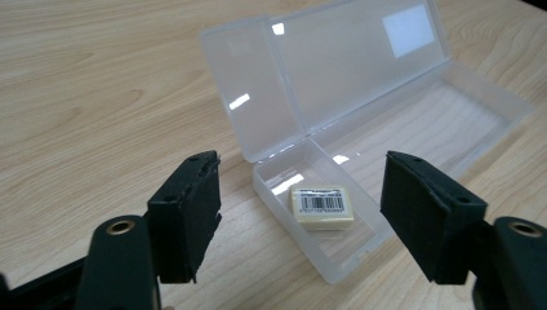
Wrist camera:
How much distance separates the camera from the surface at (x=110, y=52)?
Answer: 23.2 centimetres
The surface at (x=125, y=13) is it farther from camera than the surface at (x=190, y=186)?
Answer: yes
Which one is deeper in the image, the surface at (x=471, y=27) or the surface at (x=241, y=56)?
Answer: the surface at (x=471, y=27)
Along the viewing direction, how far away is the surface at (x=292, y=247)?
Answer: 14.8 centimetres
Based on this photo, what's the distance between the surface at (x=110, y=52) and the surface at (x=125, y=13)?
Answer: 6.6 centimetres
